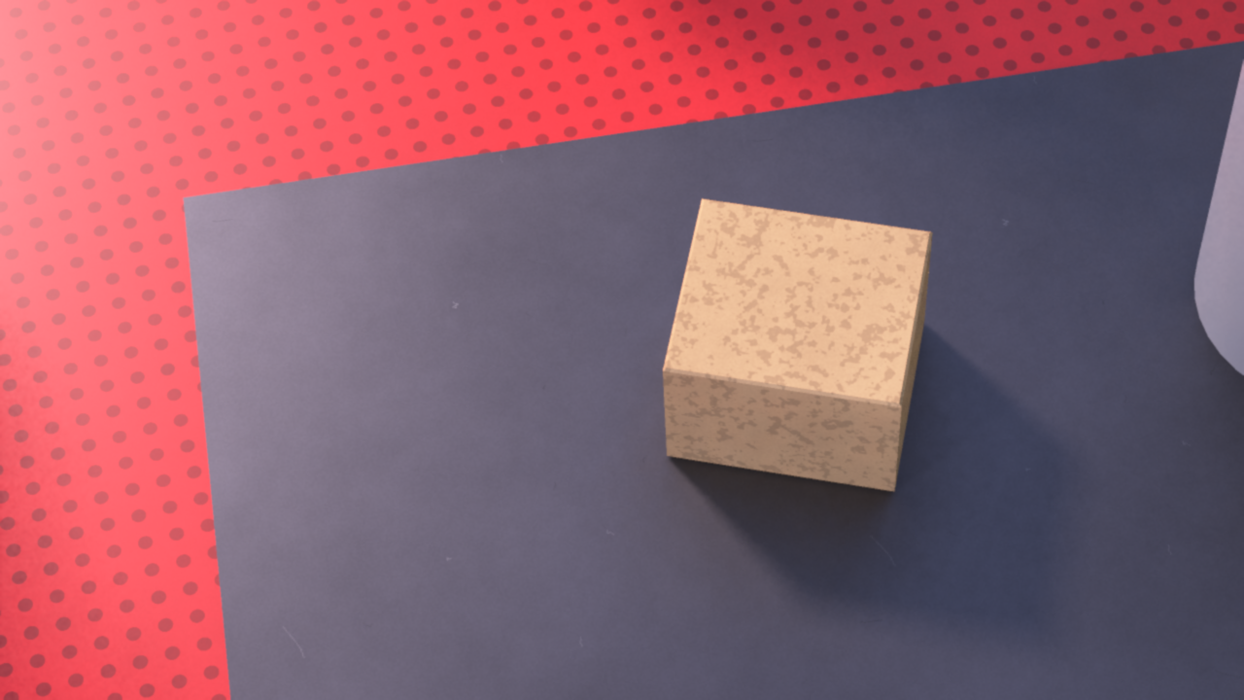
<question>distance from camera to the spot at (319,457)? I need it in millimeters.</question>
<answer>The depth is 870 millimetres.</answer>
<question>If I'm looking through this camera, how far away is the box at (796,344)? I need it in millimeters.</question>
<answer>About 827 millimetres from the camera.</answer>
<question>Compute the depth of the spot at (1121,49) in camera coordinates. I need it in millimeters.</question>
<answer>The spot at (1121,49) sits about 940 millimetres away.</answer>
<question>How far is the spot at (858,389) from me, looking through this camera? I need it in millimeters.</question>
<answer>I'd say 819 millimetres.</answer>
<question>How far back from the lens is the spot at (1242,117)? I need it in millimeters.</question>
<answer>The spot at (1242,117) sits about 804 millimetres away.</answer>
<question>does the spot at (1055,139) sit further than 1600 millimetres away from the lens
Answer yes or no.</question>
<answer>No</answer>
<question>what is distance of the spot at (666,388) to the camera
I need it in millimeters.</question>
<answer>Depth: 833 millimetres.</answer>
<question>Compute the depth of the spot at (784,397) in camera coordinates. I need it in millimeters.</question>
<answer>Approximately 824 millimetres.</answer>
